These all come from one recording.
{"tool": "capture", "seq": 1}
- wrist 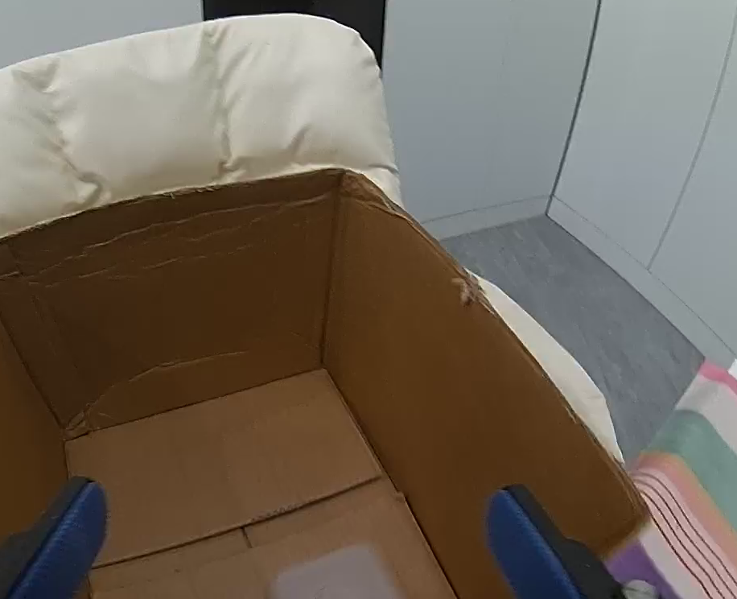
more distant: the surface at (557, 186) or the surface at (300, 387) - the surface at (557, 186)
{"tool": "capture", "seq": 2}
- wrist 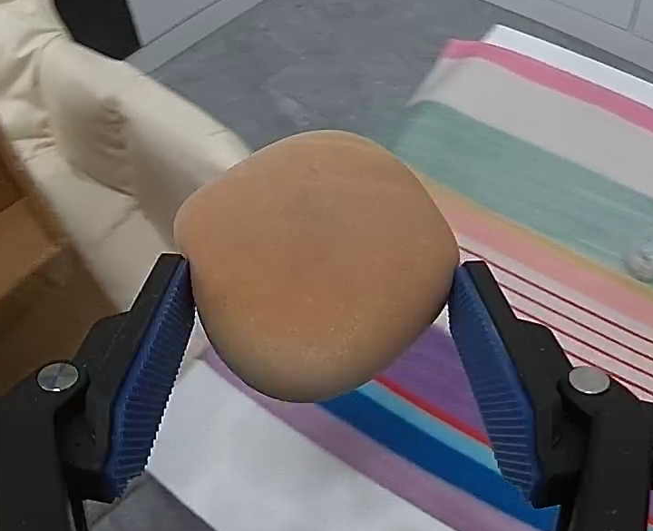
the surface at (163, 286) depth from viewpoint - 0.107 m
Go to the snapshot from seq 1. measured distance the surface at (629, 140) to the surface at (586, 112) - 0.174 m
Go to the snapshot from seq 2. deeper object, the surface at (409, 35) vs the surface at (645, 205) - the surface at (409, 35)
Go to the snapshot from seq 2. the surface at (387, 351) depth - 0.112 m
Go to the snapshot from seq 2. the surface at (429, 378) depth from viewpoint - 0.359 m
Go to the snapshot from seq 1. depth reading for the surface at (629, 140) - 1.271 m
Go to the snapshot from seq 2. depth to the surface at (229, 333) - 0.114 m
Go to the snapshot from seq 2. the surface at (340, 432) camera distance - 0.344 m
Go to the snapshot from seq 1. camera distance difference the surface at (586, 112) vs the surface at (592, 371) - 0.248 m
